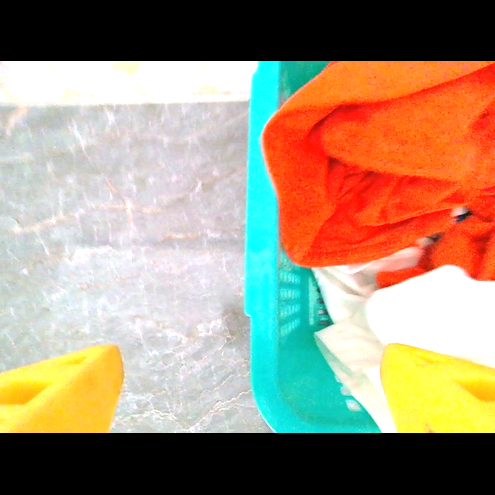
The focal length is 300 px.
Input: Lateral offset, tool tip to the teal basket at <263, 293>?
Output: That's 0.6 cm to the right.
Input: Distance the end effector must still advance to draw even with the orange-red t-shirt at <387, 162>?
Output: Something like 8.4 cm.
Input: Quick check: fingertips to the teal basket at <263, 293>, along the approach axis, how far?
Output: About 6.1 cm along the axis.
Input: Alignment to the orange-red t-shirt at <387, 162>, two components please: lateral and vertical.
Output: Move 6.8 cm to the right and 4.4 cm up.
